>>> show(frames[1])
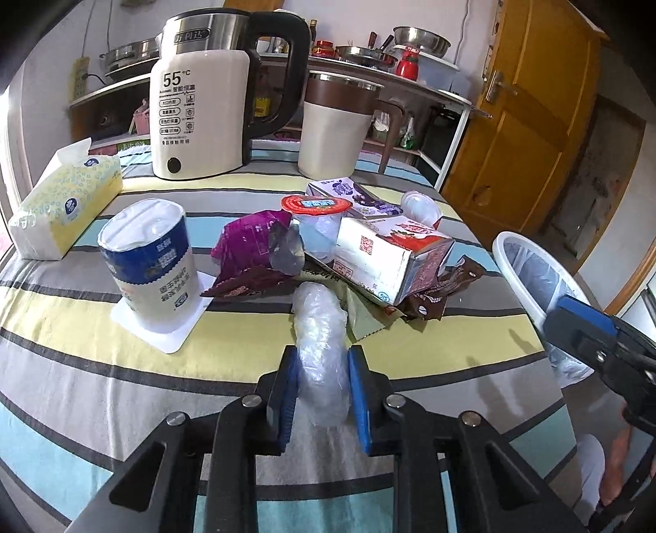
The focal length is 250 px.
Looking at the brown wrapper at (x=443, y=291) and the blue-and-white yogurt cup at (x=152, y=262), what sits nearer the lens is the blue-and-white yogurt cup.
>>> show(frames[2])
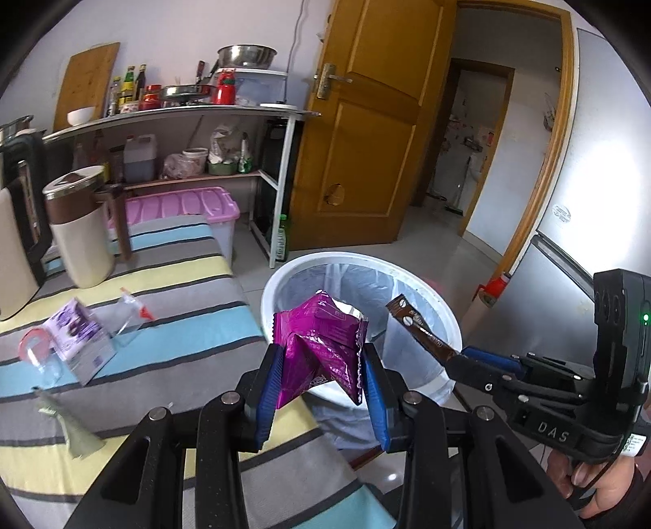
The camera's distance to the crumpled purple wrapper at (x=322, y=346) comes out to 106 millimeters.
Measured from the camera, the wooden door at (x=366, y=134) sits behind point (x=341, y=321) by 960 millimeters.
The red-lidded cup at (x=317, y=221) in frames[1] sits 149 millimeters from the camera.
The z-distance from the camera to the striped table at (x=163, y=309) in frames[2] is 221 millimeters.
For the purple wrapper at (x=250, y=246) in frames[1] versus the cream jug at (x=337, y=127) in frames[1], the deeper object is the cream jug.
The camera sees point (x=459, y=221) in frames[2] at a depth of 2810 millimeters.
